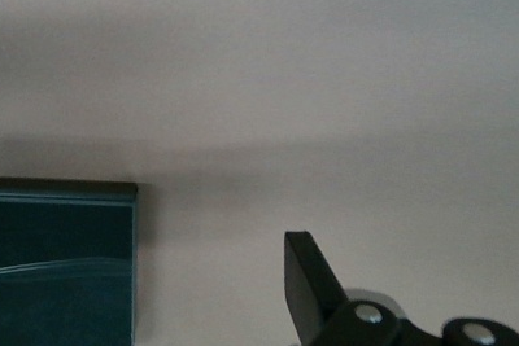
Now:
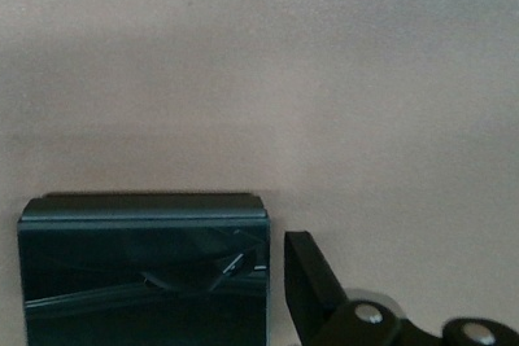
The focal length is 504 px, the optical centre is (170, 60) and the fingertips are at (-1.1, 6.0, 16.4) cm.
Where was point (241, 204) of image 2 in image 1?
[121, 190]
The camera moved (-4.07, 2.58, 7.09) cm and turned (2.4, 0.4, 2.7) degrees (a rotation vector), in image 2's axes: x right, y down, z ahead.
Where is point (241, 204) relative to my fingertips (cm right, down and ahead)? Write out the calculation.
Same point in image 1: (121, 190)
Lens distortion: small
Corrected for the turn = (121, 190) rotated by (-2.4, -0.4, -2.7) degrees = (124, 215)
Parallax in x = 124 − 241 = -117 px
Pixels from centre = 124 − 170 = -46 px
Depth = (focal length × move right − pixels from centre × move ahead) ÷ parallax = (504 × (-4.07) − (-46) × 7.09) ÷ (-117) = (-2051.28 − (-326.14)) ÷ (-117) = -1725.14 ÷ (-117) = 14.7 cm
Right of the camera = (x − centre x) × depth ÷ focal length = (241 − 170) × 14.7 ÷ 504 = 2.1 cm
Down from the camera = (y − centre y) × depth ÷ focal length = (204 − 60) × 14.7 ÷ 504 = 4.2 cm
Offset = (right, down, depth) − fingertips = (2.1, 4.2, 14.7) − (-1.1, 6.0, 16.4) = (3.2, -1.8, -1.7) cm
Between the fingers? no
